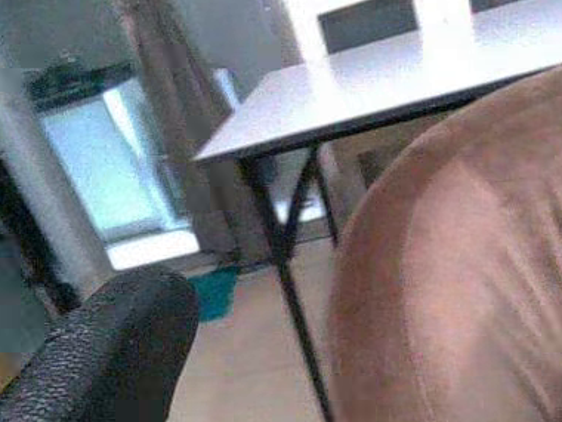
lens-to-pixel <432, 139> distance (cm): 72.3
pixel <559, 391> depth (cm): 64.2
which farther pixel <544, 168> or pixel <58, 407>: pixel <544, 168>
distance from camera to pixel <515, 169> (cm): 67.4
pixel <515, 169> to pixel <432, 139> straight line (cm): 10.5
